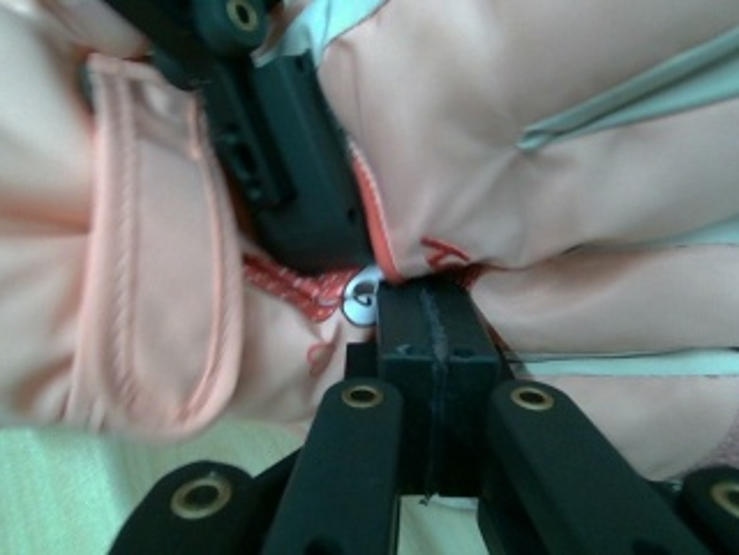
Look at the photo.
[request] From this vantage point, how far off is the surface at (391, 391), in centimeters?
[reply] around 6.8 centimeters
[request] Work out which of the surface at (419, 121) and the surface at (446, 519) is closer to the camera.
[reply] the surface at (419, 121)
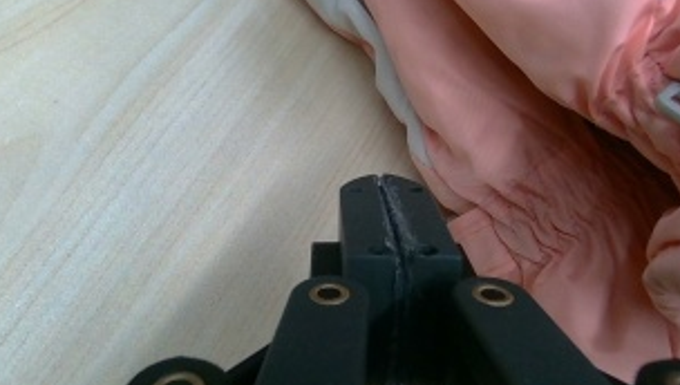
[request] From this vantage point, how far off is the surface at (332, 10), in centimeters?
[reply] around 15.9 centimeters
